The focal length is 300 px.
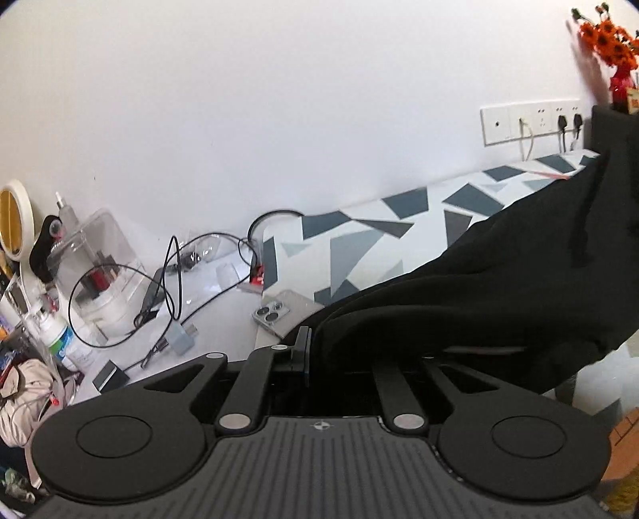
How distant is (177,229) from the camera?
0.645m

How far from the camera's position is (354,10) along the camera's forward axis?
1.437 feet

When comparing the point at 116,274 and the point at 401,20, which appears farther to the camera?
the point at 116,274

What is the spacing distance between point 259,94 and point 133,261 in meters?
0.506

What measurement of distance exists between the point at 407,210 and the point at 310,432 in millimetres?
527

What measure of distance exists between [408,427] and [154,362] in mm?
458

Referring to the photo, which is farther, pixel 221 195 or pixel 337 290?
pixel 221 195

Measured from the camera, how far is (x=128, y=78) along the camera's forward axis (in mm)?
452

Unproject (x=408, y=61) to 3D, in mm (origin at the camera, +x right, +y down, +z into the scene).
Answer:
(172, -428, 503)

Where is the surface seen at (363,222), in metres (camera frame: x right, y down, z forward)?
(0.066, -0.076, 0.549)

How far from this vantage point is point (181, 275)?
615 millimetres

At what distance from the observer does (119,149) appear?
526mm

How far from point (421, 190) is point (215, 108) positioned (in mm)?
468

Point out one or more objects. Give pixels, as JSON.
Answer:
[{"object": "triangle-print table", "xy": [359, 243]}]

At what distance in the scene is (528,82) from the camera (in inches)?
20.56

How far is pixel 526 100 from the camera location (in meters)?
0.551

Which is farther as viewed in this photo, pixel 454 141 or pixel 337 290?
pixel 454 141

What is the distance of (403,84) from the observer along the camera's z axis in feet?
1.744
